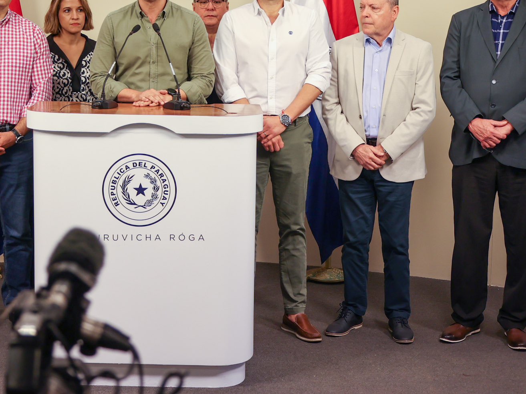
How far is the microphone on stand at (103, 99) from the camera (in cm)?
240.4
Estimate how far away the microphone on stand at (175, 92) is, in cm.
238.1
